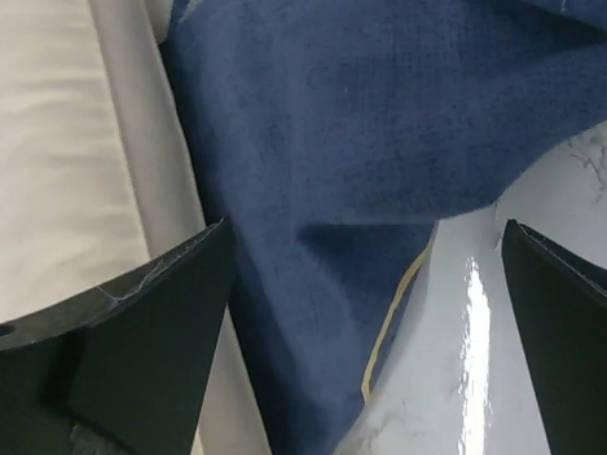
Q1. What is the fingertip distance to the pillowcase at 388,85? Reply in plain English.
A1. About 2.7 inches from the pillowcase at 388,85.

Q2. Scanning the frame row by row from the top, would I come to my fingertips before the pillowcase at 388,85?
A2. No.

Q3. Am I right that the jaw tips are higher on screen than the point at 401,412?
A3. Yes.

